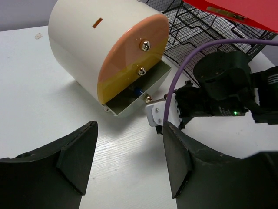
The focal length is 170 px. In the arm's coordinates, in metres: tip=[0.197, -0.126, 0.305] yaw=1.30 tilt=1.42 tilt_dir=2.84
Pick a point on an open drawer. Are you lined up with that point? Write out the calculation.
Open drawer: pixel (131, 102)
Spot straight below the gripper: (114, 177)
Offset right in the image ≈ 0.025 m
Offset up in the image ≈ 0.150 m
Image right, in the arm's axes = (cos(yaw), sin(yaw)) = (cos(1.30), sin(1.30)) = (0.267, 0.964)
Image up, in the arm's axes = (-sin(yaw), cos(yaw)) = (-0.964, 0.267)
Move = offset right * image right + offset up * image up = 0.025 * (0.267, 0.964) + 0.150 * (-0.964, 0.267) = (-0.138, 0.064) m
Goal = tip + move = (0.197, -0.126) + (-0.138, 0.064) = (0.059, -0.062) m
Distance to move = sqrt((-0.138)^2 + 0.064^2) = 0.152 m
Lined up (within 0.02 m)? 0.152 >= 0.02, so no
